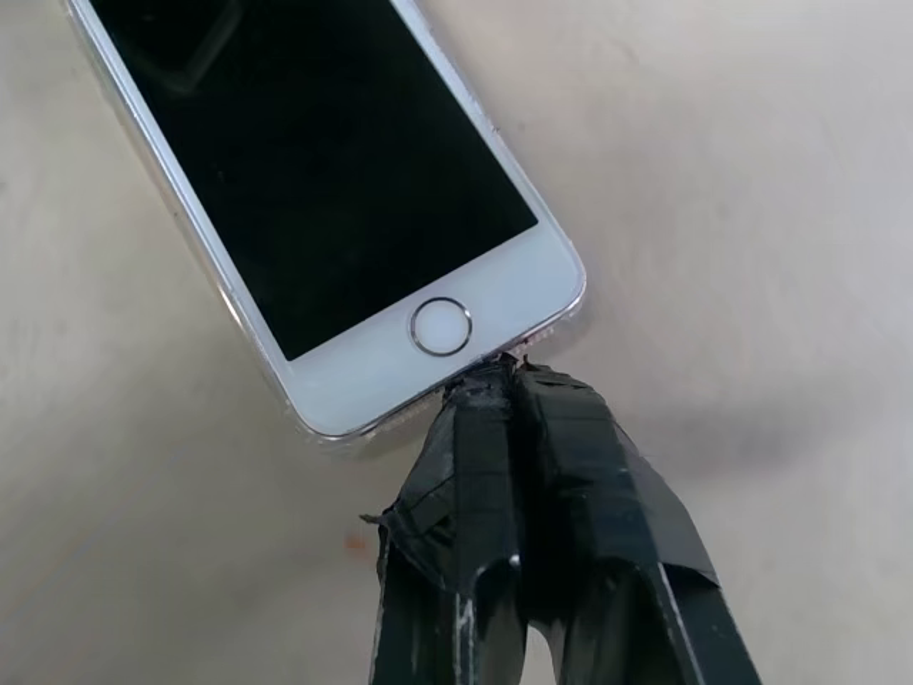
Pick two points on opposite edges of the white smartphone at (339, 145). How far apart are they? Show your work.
Actual span ≈ 6.3 cm
Endpoints: (191, 232), (459, 76)
Apparent span = √((459 − 191)² + (232 − 76)²) = 310 px
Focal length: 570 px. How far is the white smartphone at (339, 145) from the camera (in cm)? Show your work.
Depth = focal length × actual span / apparent span = 570 × 6.3 / 310 = 11.6 cm
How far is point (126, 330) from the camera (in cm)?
10.7
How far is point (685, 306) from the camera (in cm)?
11.6
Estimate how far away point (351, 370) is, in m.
0.10
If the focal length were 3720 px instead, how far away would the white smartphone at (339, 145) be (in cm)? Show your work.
Depth = focal length × actual span / apparent span = 3720 × 6.3 / 310 = 75.6 cm
